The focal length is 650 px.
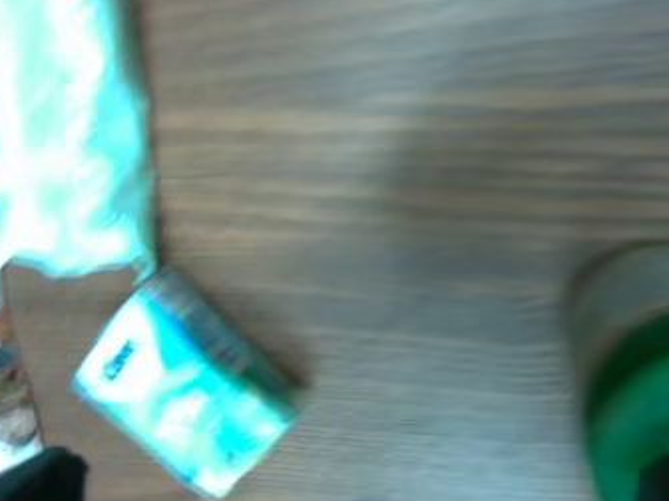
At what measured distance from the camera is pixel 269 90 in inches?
9.03

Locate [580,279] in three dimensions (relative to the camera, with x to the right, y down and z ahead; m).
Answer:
(0.086, 0.010, 0.221)

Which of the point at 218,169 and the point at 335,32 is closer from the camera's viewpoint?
the point at 335,32

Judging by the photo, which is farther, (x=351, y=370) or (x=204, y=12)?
(x=351, y=370)

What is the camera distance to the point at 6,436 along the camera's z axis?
0.29 m

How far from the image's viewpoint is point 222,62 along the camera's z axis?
231mm

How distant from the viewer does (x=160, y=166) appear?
24.8cm

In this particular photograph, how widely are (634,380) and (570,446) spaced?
0.403ft

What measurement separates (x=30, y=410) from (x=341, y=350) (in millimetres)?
147

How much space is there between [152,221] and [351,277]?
0.08 meters

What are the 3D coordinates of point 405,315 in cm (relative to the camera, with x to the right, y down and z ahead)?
(2.7, 2.4, 24.1)

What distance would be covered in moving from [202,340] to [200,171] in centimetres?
6.3

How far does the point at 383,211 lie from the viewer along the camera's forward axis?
23.2 centimetres

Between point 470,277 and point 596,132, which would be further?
point 470,277

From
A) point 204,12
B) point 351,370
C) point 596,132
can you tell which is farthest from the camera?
point 351,370

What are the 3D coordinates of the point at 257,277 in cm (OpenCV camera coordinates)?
(-2.9, 1.0, 25.1)

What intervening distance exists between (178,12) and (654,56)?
16.0 cm

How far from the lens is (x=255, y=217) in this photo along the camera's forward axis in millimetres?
245

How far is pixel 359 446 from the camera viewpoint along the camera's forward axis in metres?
0.26

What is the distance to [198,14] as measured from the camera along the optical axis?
22.8 cm

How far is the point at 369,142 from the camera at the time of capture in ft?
0.74

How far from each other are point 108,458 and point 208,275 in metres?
0.10

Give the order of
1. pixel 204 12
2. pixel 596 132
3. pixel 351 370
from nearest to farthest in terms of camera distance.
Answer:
pixel 596 132, pixel 204 12, pixel 351 370
